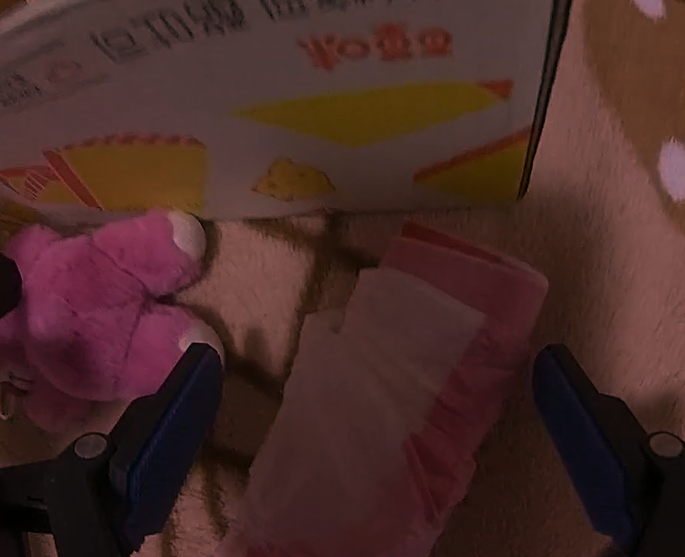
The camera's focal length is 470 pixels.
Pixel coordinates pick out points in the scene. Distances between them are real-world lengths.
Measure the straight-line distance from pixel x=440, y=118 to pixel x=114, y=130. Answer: Around 7.3 centimeters.
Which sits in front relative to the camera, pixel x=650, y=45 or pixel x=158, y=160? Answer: It looks like pixel x=158, y=160 is nearer.
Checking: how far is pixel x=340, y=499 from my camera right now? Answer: The camera is 10.6 centimeters from pixel x=340, y=499.
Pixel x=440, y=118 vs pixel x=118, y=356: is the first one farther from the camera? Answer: no
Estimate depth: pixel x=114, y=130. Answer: Roughly 9.5 centimeters from the viewpoint.
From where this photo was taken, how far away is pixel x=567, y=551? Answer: About 10.9 centimeters from the camera.
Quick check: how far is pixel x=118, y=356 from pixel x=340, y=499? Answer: Roughly 7.6 centimeters.
